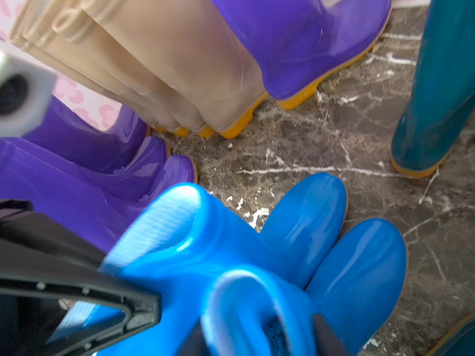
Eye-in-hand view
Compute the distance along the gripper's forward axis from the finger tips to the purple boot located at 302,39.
Estimated 325 millimeters.
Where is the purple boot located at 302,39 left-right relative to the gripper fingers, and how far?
Maybe 59 millimeters to the right.
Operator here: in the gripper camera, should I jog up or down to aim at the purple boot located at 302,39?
I'd say up.
